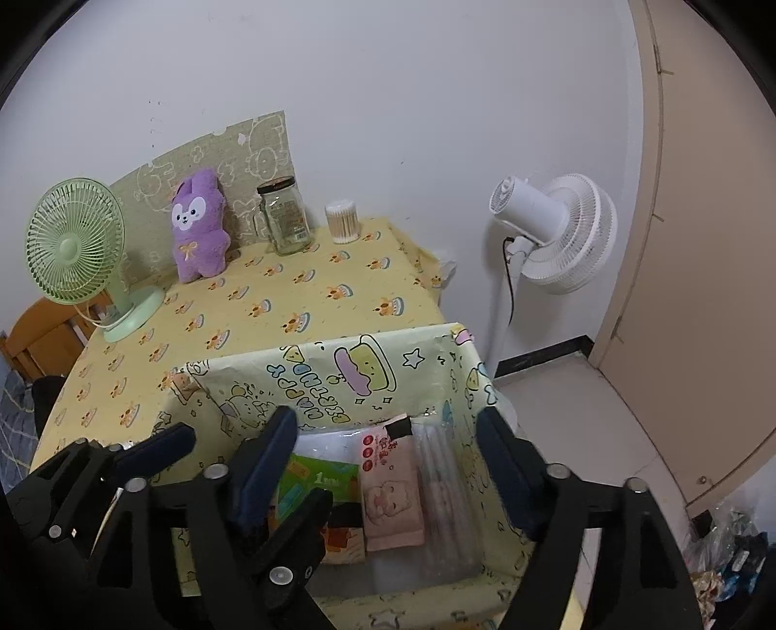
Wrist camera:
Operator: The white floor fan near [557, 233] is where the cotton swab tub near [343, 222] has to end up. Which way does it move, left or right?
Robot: right
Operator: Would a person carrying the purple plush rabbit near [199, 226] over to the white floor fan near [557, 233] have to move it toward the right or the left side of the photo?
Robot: right
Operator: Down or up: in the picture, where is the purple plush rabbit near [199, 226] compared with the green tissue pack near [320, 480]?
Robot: up
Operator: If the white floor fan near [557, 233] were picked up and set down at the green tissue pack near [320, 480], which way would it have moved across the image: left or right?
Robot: left
